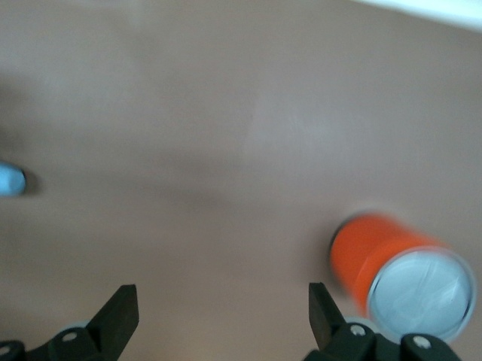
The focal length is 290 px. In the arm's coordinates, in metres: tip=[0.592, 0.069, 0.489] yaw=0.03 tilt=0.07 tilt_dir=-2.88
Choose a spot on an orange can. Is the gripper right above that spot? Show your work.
Orange can: at (405, 280)
Going straight down, the gripper lands at: (250, 179)
Offset right in the picture ≈ 0.253 m
Offset up in the picture ≈ -0.141 m
Picture right, in the arm's axes = (cos(yaw), sin(yaw)) = (cos(0.03), sin(0.03)) = (1.000, 0.030)
Picture up, in the arm's axes = (-sin(yaw), cos(yaw)) = (-0.030, 1.000)
Move = offset right * picture right + offset up * picture up = 0.253 * (1.000, 0.030) + (-0.141) * (-0.030, 1.000) = (0.257, -0.133) m
Goal = tip + move = (0.592, 0.069) + (0.257, -0.133) = (0.849, -0.064) m
Length of the move = sqrt(0.257^2 + (-0.133)^2) = 0.289 m
Lined up (within 0.02 m)? 0.289 >= 0.02, so no
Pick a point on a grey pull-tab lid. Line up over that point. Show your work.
Grey pull-tab lid: at (422, 292)
Going straight down, the gripper lands at: (250, 179)
Offset right in the picture ≈ 0.281 m
Offset up in the picture ≈ -0.163 m
Picture right, in the arm's axes = (cos(yaw), sin(yaw)) = (cos(0.03), sin(0.03)) = (1.000, 0.030)
Picture up, in the arm's axes = (-sin(yaw), cos(yaw)) = (-0.030, 1.000)
Move = offset right * picture right + offset up * picture up = 0.281 * (1.000, 0.030) + (-0.163) * (-0.030, 1.000) = (0.286, -0.155) m
Goal = tip + move = (0.592, 0.069) + (0.286, -0.155) = (0.878, -0.086) m
Length of the move = sqrt(0.286^2 + (-0.155)^2) = 0.325 m
Lined up already (within 0.02 m)? 0.325 >= 0.02, so no
